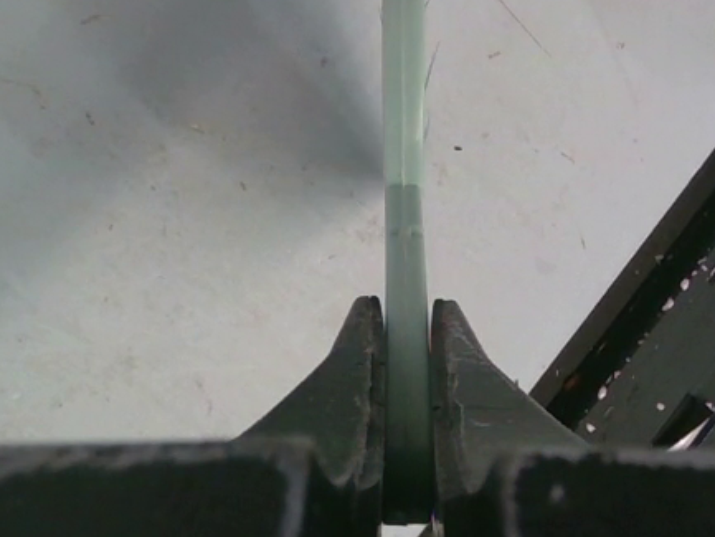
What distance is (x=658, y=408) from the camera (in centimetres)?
33.9

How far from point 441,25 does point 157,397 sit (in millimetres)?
195

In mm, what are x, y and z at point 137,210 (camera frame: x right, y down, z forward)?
(-85, -23, 288)

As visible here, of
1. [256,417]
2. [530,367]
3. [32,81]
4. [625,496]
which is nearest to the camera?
[625,496]

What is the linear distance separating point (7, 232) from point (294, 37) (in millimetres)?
134

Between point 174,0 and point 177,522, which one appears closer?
point 177,522

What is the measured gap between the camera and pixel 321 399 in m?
0.091

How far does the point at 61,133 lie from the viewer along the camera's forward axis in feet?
0.917

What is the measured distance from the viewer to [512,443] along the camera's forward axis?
75mm

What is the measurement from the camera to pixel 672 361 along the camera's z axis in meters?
0.337

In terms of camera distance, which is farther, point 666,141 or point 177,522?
point 666,141

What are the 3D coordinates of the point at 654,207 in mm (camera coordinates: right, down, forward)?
(144, -29, 329)

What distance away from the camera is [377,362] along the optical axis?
10.6 cm

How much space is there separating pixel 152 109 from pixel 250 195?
0.050 metres

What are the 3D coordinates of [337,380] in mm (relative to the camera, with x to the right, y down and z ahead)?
(-2, 15, 98)

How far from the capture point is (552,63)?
1.020 feet

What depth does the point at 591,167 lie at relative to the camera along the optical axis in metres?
0.320

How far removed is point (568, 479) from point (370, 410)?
0.057 metres

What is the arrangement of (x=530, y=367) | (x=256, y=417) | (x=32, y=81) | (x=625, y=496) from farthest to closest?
(x=530, y=367), (x=256, y=417), (x=32, y=81), (x=625, y=496)

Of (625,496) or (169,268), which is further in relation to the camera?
(169,268)

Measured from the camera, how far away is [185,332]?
297 millimetres

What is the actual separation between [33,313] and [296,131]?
0.404 feet

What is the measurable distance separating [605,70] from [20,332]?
271mm
